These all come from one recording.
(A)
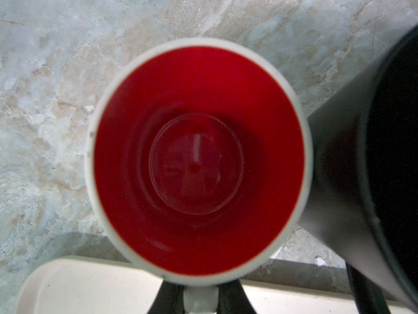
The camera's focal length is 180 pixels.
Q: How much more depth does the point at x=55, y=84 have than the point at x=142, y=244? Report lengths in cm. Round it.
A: 9 cm
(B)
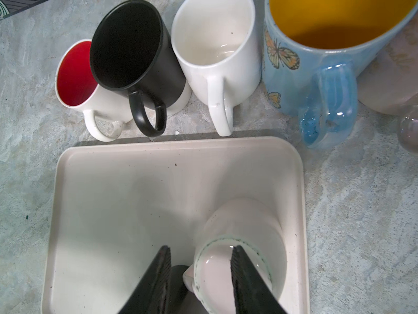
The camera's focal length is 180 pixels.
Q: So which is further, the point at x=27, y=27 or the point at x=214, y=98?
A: The point at x=27, y=27
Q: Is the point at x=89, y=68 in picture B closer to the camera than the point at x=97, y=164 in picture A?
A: No
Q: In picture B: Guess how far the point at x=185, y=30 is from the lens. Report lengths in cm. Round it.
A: 18 cm
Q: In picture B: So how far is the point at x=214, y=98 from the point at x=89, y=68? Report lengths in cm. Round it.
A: 20 cm
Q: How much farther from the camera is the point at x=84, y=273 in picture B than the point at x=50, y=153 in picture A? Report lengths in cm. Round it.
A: 12 cm
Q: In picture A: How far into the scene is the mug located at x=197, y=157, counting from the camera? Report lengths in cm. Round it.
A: 13 cm
